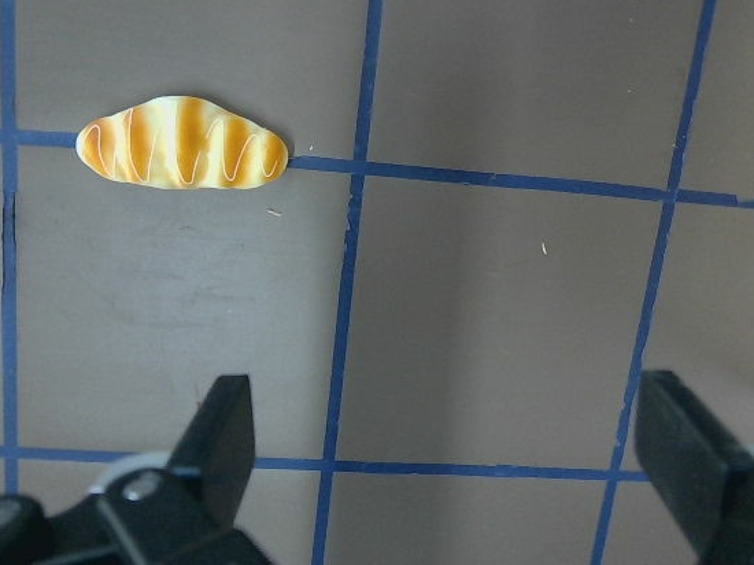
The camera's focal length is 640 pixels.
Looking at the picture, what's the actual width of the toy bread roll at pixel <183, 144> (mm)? 60 mm
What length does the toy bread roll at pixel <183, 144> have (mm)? 133 mm
